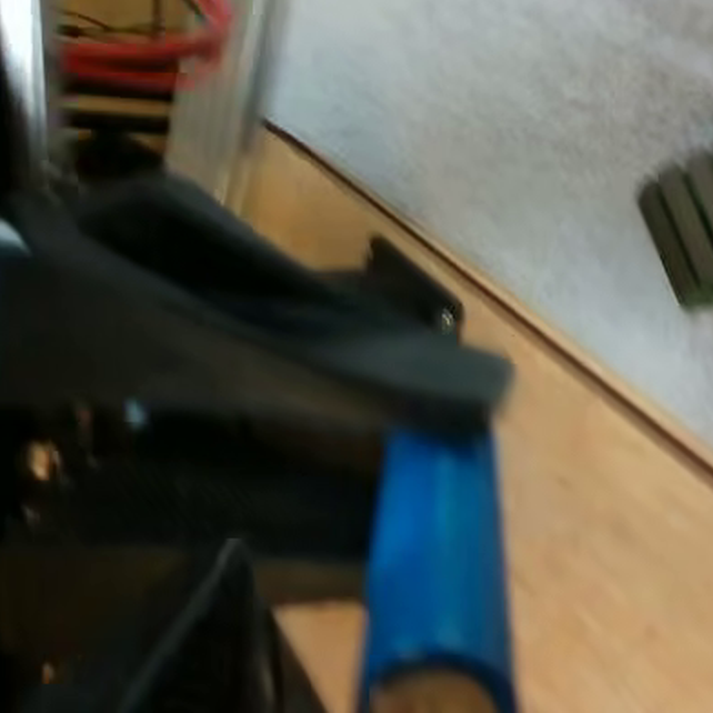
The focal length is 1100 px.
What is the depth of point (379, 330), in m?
0.18
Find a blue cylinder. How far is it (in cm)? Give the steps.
Pixel: (437, 566)
Edges: (366, 572), (504, 572)
Apparent span = 504 - 366 = 138 px
Real span ≈ 1.7 cm
Distance = focal length · real span / apparent span = 1100 · 1.7 / 138 = 13.6 cm
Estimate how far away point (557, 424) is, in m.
0.45
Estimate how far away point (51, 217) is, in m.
0.16
